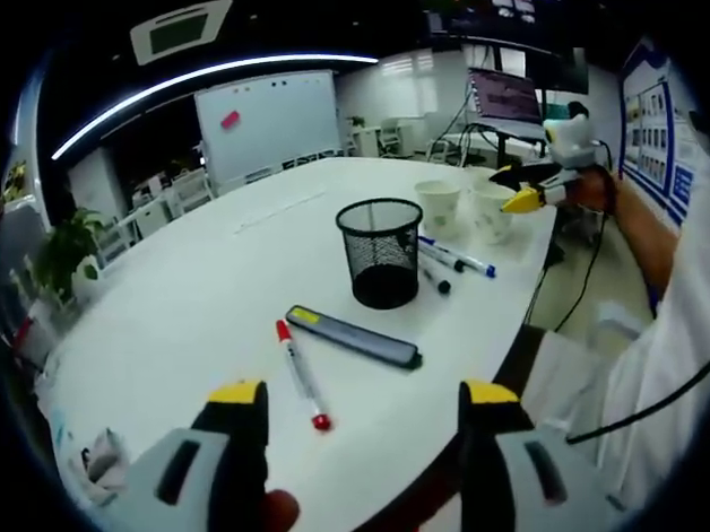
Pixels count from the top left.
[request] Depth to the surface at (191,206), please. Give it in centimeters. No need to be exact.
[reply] Close to 252 cm.
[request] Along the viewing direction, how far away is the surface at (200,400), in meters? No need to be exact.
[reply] The depth is 0.18 m.
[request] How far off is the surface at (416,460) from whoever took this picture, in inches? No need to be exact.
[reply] Roughly 5 in from the viewpoint.
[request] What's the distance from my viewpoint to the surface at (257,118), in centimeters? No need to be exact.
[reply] Close to 110 cm.
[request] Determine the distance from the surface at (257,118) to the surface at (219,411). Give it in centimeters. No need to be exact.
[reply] Estimated: 147 cm.
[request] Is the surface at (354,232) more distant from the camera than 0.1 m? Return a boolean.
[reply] true
